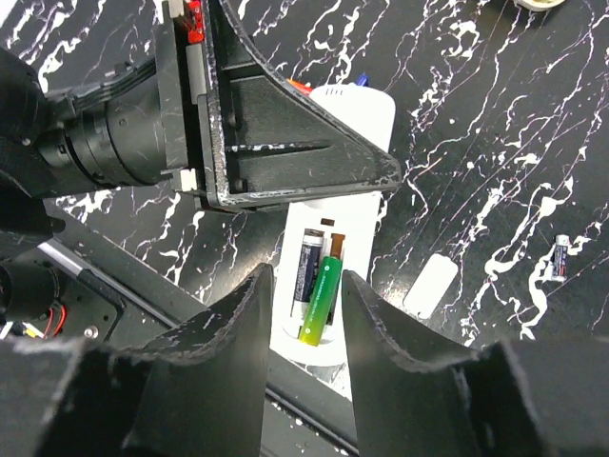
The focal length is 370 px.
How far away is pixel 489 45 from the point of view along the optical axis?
377 millimetres

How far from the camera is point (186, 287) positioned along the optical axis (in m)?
0.397

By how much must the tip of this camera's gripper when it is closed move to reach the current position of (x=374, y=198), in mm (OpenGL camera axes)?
(35, 36, -37)

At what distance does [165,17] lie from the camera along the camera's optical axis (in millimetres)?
163

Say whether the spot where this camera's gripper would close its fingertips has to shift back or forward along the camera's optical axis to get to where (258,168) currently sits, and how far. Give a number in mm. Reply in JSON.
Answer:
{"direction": "forward", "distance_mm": 24}

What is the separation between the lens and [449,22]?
0.386 meters

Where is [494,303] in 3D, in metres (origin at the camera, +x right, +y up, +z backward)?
(0.174, -0.066, -0.346)

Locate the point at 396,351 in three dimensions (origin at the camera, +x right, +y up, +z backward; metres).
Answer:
(0.017, -0.022, -0.070)

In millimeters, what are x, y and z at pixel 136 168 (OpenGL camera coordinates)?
(-87, 32, -188)

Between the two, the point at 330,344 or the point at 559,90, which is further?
the point at 559,90

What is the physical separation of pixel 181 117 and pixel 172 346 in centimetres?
11.5

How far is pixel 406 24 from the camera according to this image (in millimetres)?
393

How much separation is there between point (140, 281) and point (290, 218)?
290 mm

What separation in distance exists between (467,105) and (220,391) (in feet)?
1.262

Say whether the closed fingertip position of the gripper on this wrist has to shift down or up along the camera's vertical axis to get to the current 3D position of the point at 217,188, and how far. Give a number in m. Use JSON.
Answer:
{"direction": "up", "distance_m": 0.038}

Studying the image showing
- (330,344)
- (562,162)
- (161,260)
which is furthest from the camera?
(161,260)

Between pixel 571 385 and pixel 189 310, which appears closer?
pixel 571 385

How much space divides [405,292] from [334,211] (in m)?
0.206

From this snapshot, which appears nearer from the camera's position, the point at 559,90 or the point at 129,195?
the point at 559,90

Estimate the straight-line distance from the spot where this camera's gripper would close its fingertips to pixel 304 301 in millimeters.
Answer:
38

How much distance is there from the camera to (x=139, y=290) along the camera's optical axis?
41.1 cm

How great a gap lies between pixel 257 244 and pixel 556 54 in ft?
1.161

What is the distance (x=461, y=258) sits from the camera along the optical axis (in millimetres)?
355

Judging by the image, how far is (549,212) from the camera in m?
0.348

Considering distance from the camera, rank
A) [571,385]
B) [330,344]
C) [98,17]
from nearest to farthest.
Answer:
[571,385], [330,344], [98,17]

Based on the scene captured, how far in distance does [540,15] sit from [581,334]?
1.028ft

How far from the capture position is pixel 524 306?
0.341m
